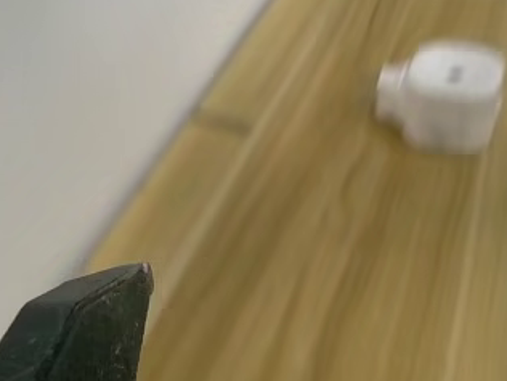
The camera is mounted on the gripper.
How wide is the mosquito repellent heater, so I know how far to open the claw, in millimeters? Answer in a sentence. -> The span of the mosquito repellent heater from edge to edge is 81 millimetres.
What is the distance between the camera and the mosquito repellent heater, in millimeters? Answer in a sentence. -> The estimated depth of the mosquito repellent heater from the camera is 378 millimetres.
